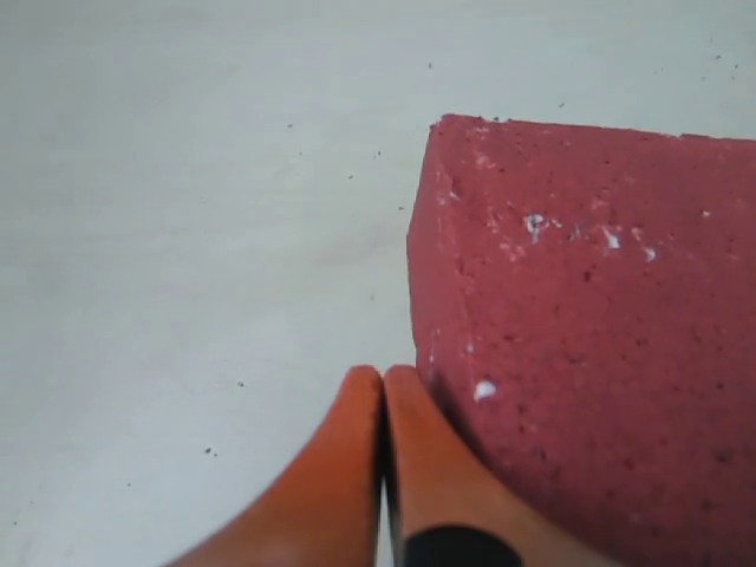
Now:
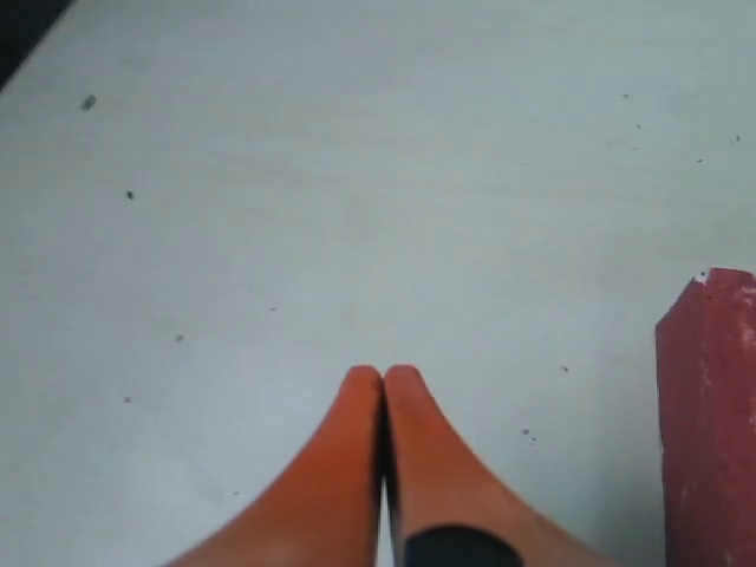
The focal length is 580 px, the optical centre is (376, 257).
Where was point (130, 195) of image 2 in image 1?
out of view
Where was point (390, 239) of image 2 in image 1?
[63, 304]
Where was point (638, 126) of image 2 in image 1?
[285, 160]
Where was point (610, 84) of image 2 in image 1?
[261, 124]
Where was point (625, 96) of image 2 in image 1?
[274, 133]
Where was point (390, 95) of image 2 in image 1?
[61, 160]
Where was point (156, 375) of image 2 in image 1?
out of view
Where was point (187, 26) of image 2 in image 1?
out of view
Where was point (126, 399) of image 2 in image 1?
out of view
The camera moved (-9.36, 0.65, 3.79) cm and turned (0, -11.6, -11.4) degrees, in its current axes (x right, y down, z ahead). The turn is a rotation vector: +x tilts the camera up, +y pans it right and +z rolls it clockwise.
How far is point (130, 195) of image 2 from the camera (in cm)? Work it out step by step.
In image 1: out of view, so can't triangulate
Estimated depth ≈ 28.7 cm
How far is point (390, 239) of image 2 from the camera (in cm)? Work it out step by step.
In image 1: (63, 304)
Lens distortion: small
With the camera's turn undone = (63, 304) rotated by (0, 11.6, 11.4) degrees = (198, 254)
Shift in x = 198 - 390 = -192 px
Pixels from centre = 198 - 376 = -178 px
Depth = (focal length · move right - pixels from centre · move ahead) / shift = (580 · (-9.36) - (-178) · 3.79) / (-192) = (-5428.8 - (-674.62)) / (-192) = -4754.18 / (-192) = 24.8 cm
